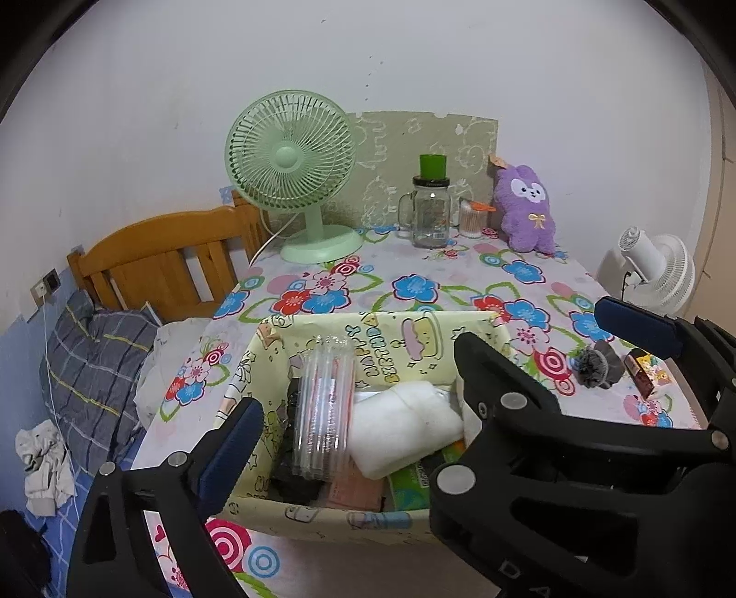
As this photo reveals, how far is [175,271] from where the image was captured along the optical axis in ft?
2.278

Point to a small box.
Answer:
(642,373)

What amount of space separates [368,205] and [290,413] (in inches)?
21.63

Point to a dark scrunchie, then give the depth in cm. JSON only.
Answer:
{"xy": [594, 364], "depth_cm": 23.9}

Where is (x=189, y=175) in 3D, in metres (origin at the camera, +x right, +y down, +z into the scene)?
(-0.470, -0.379, 0.552)

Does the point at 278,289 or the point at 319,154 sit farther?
the point at 278,289

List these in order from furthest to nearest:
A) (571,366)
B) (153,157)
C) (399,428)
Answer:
(153,157)
(571,366)
(399,428)

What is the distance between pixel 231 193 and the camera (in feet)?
1.935

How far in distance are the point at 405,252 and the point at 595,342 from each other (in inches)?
14.89

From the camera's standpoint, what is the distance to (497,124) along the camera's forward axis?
49.4 centimetres

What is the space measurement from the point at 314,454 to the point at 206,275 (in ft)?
2.397

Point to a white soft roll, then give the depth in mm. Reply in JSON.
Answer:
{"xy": [405, 428], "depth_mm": 190}

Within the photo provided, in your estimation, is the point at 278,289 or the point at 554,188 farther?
the point at 554,188

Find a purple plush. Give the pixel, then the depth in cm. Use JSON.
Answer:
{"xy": [525, 212], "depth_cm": 50.4}

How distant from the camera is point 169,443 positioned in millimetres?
226

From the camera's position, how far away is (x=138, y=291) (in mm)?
731

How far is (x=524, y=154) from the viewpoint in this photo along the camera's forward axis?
1.733 feet

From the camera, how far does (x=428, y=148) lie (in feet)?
1.798

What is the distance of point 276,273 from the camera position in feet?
1.655

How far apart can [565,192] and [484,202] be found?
25.3 centimetres

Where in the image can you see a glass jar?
[430,214]

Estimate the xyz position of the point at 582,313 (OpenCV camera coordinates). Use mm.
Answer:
(334, -12, 357)

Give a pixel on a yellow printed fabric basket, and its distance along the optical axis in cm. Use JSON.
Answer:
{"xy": [405, 338], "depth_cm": 22.6}
